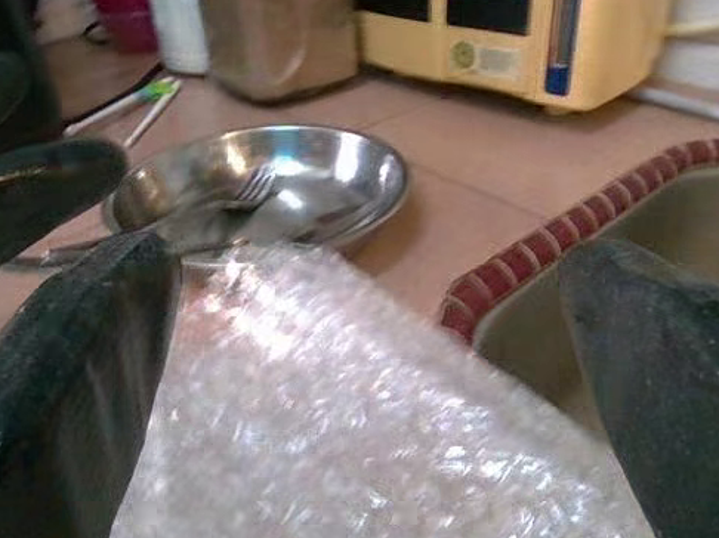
what depth is pixel x=620, y=182 at
Give it in cm.
Answer:
Approx. 35.4 cm.
Am I right that pixel x=67, y=285 is closer to the camera than pixel x=701, y=104, or not? Reply YES or NO.
Answer:
YES.
Give me the range from the camera to pixel x=355, y=121. Give it in cm.
Answer:
Approx. 45.4 cm.
Does the camera see pixel x=451, y=438 at a greater distance than pixel x=133, y=254? Reply YES or NO.
Answer:
YES.
Could you check if pixel x=12, y=322 is closer to the camera than 4 cm? Reply YES or NO.
Answer:
NO.
Pixel x=451, y=438 to pixel x=133, y=254, how far? Give it in cm.
Answer:
Approx. 11.0 cm.
Pixel x=67, y=285 to pixel x=701, y=104, how far? Give it in cm.
Answer:
Approx. 45.8 cm.
